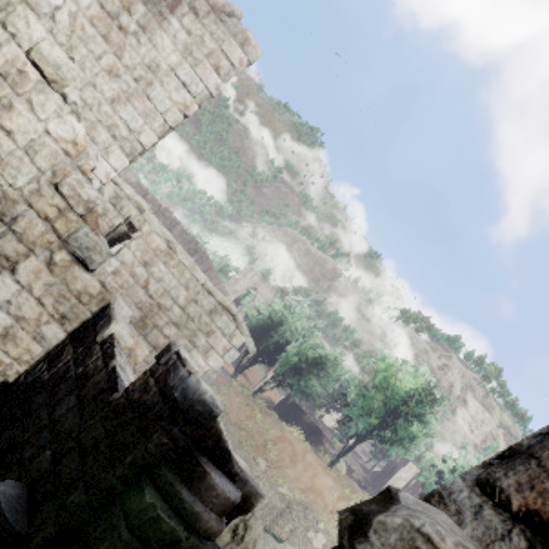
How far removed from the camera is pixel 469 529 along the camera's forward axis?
5.24 ft

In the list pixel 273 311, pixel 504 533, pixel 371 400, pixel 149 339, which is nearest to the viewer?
pixel 504 533

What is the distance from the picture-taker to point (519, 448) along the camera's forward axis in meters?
1.83

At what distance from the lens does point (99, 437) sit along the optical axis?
5.71 m

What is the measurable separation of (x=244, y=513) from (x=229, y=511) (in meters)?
0.15

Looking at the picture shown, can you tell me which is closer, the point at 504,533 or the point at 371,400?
the point at 504,533

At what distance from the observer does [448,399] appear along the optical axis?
47.5m

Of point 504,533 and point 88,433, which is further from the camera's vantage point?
point 88,433

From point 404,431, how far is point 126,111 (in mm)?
44636

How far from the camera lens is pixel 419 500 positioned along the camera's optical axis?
1.61 m

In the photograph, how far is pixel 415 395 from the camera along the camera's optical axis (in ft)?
168

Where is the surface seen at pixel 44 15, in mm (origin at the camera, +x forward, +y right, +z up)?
(8436, -3339, 3738)

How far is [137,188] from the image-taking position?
43.1 meters

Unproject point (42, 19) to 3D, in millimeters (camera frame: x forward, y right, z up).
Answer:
(8435, -3365, 3685)

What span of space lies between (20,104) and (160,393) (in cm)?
540

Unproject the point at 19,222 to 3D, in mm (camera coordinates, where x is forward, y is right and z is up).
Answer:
(8989, -3985, 797)

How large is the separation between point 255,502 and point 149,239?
10573 millimetres

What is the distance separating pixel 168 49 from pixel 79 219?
6.18m

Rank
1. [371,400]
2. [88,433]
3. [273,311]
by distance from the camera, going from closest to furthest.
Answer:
[88,433] < [371,400] < [273,311]

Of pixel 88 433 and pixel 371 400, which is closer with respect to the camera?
pixel 88 433

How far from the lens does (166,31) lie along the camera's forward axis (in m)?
13.6

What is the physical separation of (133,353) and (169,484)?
4.22 metres

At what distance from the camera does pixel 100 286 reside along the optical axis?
32.0 feet
